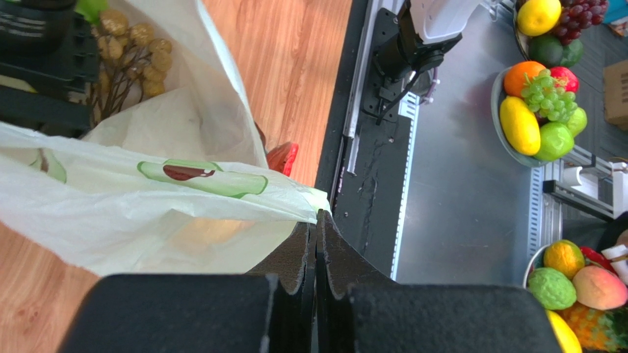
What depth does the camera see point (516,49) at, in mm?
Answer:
That's 719 millimeters.
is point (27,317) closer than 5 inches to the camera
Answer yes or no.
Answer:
No.
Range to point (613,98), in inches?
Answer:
Looks like 98.7 inches.
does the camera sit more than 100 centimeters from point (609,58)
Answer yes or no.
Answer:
Yes.
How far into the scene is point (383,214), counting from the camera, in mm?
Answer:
Roughly 507 millimeters.
